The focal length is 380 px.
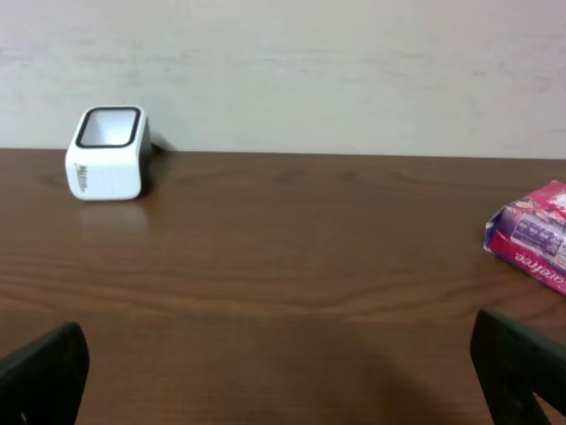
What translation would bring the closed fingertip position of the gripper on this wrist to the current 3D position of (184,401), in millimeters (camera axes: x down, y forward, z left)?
(93, 159, 63)

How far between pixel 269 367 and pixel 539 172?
52.0 cm

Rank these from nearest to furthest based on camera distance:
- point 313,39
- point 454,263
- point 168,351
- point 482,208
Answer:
point 168,351 < point 454,263 < point 482,208 < point 313,39

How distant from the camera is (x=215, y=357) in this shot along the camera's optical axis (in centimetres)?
28.6

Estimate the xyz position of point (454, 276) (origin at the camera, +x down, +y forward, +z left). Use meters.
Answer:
(0.062, 0.372, -0.164)

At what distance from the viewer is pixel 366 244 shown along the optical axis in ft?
1.356

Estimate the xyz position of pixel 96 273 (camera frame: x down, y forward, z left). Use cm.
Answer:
(5.8, 36.0, 18.0)

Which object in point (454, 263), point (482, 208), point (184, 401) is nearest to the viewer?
point (184, 401)

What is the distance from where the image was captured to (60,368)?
8.1 cm

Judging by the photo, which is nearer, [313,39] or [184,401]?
[184,401]

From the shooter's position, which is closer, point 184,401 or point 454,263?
point 184,401

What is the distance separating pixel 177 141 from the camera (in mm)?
604

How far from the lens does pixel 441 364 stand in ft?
0.943

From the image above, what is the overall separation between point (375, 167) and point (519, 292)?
0.278 m

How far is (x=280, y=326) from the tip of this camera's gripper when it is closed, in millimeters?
226

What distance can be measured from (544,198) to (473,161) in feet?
0.778

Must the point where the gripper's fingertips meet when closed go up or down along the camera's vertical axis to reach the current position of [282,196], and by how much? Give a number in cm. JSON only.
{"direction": "up", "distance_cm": 5.5}

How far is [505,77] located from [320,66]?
265mm

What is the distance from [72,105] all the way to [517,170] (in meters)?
0.682

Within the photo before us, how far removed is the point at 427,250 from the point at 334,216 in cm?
11.0

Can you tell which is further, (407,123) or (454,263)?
(407,123)

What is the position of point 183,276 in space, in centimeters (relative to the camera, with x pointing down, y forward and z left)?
(6.1, 36.0, 9.5)

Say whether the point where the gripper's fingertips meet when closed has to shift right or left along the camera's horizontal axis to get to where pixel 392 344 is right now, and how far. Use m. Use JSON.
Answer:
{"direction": "right", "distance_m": 0.088}

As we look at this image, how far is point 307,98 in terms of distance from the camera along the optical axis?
0.567 meters

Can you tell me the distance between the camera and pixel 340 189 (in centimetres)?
51.7

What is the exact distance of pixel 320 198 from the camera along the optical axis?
0.494 m

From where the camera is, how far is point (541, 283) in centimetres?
36.7
